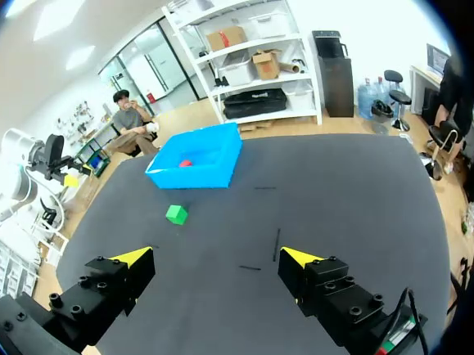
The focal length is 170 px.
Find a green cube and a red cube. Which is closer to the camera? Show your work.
Green cube: pixel (176, 214), depth ~ 35.0 cm
Red cube: pixel (184, 162), depth ~ 45.9 cm
Comparison: 35.0 < 45.9
Closer: green cube
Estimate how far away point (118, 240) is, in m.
0.409
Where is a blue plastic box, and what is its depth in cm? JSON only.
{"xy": [211, 172], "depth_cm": 35.1}
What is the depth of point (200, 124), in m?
2.456
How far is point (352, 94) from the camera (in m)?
1.197
